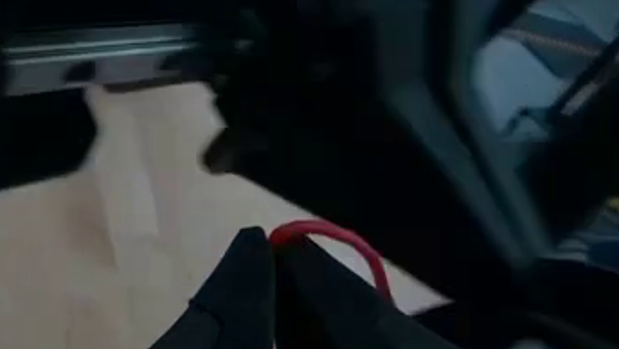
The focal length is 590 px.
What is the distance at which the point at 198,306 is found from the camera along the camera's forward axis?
7.3 centimetres

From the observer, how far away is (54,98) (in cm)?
10.1

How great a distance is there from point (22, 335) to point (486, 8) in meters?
0.32

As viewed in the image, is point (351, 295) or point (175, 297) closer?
point (351, 295)

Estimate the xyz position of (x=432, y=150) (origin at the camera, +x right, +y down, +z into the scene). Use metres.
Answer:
(0.024, -0.005, 0.124)

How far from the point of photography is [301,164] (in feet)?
0.45

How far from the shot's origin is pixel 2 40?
79mm

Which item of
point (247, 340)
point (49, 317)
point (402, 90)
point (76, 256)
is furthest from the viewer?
point (76, 256)

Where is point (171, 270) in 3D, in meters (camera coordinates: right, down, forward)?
(-0.104, 0.072, 0.429)

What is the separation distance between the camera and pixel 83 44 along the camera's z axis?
0.09 metres

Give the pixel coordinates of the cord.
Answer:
(324,231)

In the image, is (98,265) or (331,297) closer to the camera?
(331,297)

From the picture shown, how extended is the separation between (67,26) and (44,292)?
32.5 centimetres

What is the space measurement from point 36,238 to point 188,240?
11.7 cm

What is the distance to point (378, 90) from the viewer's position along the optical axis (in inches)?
4.66

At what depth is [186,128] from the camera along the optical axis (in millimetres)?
552

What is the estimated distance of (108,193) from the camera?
449mm

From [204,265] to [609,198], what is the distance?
32.08 inches
